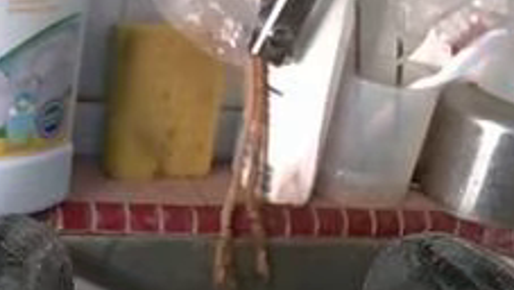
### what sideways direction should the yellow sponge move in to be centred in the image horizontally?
Right.

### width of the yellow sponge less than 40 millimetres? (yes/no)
No.

